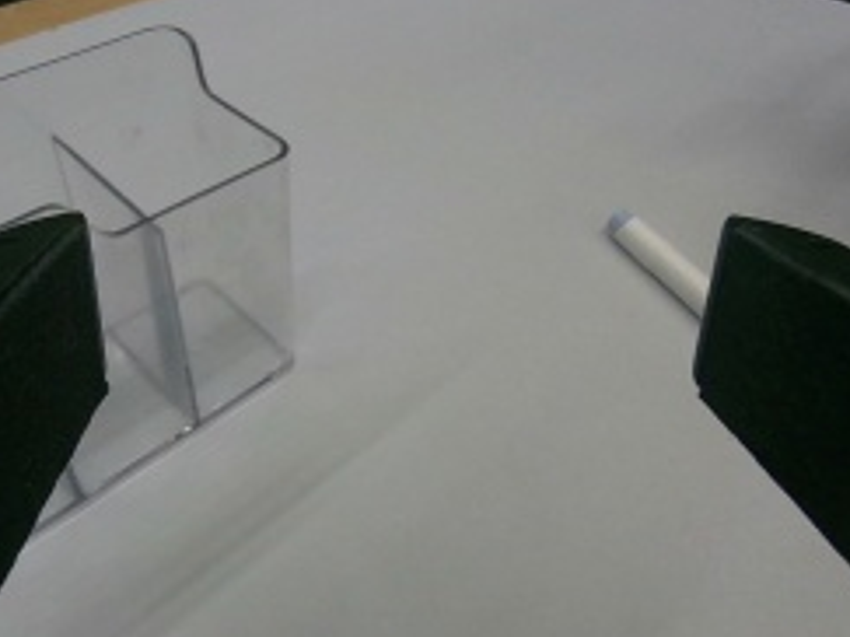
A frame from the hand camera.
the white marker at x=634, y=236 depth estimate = 0.30 m.
